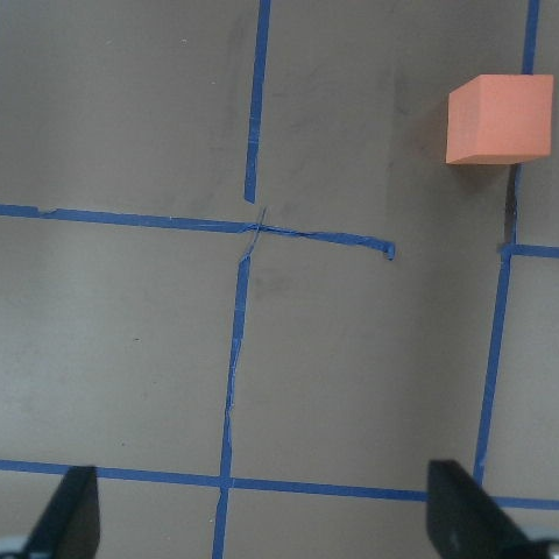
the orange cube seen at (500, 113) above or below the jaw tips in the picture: above
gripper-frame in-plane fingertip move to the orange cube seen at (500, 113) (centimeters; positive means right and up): [20.5, 16.1]
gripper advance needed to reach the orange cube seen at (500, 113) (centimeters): 28.2
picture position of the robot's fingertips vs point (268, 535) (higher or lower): higher
